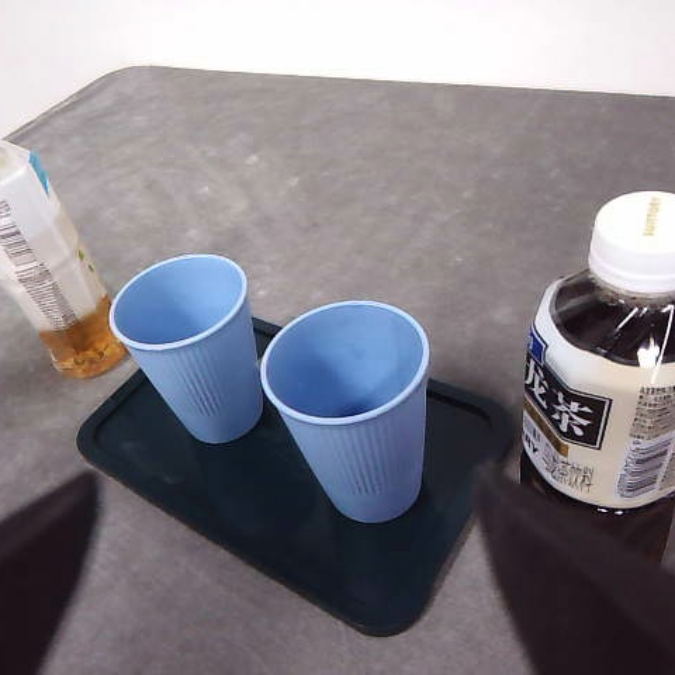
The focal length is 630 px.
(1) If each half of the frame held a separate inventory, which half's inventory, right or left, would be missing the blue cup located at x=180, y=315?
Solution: right
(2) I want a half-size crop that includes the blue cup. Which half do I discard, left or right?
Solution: right
